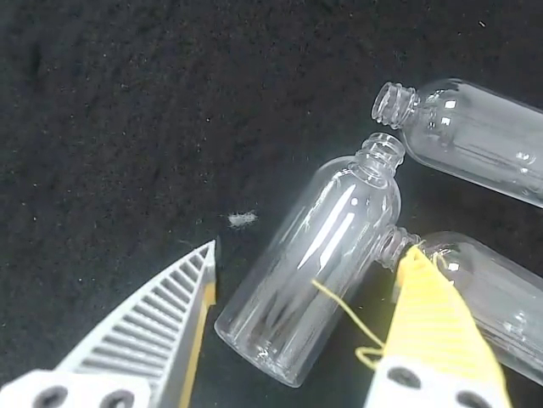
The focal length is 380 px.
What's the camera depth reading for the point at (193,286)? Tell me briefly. 0.111 m, roughly.
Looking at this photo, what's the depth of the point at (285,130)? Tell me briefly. The camera is 0.192 m from the point at (285,130).
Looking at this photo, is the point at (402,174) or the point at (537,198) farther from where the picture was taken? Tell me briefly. The point at (402,174) lies farther out.
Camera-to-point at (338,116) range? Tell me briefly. Estimated at 0.195 m.
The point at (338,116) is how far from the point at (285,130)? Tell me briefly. My estimate is 0.029 m.
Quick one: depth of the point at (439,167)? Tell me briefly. Around 0.165 m.
